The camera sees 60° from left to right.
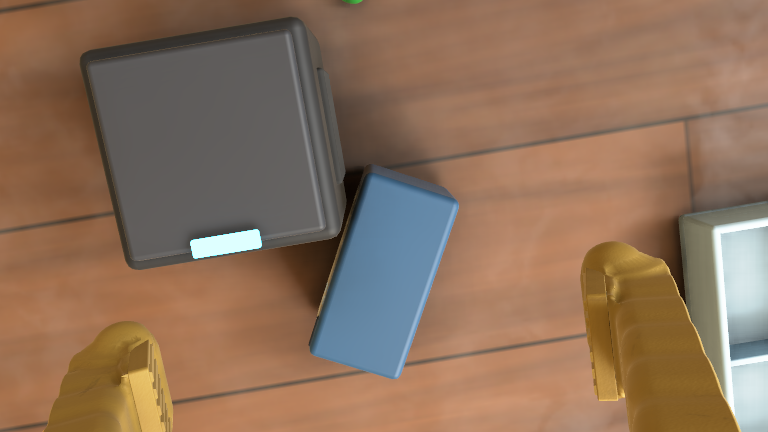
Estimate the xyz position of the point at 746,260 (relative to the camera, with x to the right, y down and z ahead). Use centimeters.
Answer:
(21.3, 2.6, 39.4)

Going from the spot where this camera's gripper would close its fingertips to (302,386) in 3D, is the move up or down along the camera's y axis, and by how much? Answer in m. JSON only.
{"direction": "down", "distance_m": 0.062}

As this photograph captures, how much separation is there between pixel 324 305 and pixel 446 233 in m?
0.072

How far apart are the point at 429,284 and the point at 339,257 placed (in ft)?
0.156

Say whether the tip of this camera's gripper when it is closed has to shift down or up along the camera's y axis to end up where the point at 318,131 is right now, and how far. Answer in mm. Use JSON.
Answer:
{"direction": "up", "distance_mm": 79}

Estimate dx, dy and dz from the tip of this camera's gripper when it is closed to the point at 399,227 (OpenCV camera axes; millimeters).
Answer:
(11, -36, 103)

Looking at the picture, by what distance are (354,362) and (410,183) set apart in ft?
0.316

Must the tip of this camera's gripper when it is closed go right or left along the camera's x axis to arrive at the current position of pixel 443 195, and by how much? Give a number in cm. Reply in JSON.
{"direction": "right", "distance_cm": 3.3}

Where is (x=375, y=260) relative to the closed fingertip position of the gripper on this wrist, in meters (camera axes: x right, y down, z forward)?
(-0.001, -0.019, 0.105)

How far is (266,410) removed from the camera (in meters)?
0.410

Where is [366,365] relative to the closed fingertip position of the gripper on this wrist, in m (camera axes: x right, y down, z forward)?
(-0.006, 0.035, 0.114)

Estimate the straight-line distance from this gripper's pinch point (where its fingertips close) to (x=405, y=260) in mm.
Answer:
108

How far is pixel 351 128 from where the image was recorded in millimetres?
383

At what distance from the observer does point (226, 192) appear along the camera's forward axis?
29.1cm

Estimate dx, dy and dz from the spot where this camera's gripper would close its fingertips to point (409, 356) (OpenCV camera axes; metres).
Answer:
(0.019, 0.044, 0.176)

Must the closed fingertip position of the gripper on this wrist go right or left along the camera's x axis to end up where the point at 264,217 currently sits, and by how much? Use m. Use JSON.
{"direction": "left", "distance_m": 0.049}

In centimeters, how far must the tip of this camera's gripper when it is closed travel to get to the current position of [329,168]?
9.6

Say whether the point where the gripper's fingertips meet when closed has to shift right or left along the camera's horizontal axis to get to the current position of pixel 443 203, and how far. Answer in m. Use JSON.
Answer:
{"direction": "right", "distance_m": 0.033}

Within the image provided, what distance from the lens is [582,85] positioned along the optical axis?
0.382 m

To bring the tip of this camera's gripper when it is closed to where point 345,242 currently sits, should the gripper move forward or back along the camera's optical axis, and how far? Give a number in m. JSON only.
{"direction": "forward", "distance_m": 0.105}
